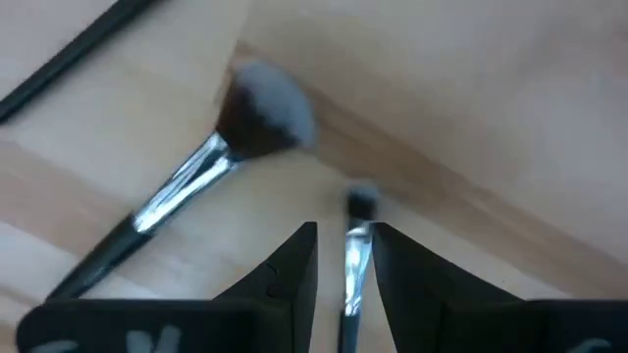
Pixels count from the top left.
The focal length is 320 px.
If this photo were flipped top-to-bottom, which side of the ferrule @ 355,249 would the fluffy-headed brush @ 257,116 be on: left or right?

left

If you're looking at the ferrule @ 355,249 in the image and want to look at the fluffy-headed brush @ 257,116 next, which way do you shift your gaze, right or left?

left

